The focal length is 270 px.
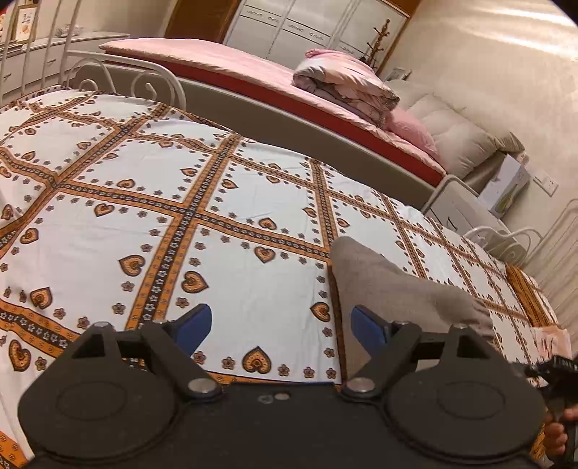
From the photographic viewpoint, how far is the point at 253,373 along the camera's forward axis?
8.21 inches

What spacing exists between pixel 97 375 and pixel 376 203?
0.621 m

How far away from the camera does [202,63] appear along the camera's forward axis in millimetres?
908

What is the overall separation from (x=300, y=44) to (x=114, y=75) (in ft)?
9.899

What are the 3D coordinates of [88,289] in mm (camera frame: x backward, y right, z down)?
(-190, -171, 38)

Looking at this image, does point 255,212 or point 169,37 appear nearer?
point 255,212

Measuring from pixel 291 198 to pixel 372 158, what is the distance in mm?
873

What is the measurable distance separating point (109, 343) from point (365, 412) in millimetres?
82

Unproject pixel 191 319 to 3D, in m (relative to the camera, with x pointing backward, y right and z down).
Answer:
(-0.118, -0.043, 0.034)

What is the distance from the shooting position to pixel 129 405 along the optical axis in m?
0.046

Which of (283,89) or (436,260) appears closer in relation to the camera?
(436,260)

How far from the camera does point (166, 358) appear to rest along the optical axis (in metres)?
0.071

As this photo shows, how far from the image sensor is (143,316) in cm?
20.0

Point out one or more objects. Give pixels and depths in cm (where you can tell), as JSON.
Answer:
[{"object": "heart-patterned bedspread", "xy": [152, 202], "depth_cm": 30.1}, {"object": "grey-brown pants", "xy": [394, 285]}]

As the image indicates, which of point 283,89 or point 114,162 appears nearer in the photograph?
point 114,162

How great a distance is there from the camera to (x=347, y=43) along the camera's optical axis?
2845 millimetres

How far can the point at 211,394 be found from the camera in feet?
0.185

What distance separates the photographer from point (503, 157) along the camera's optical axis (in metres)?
1.093
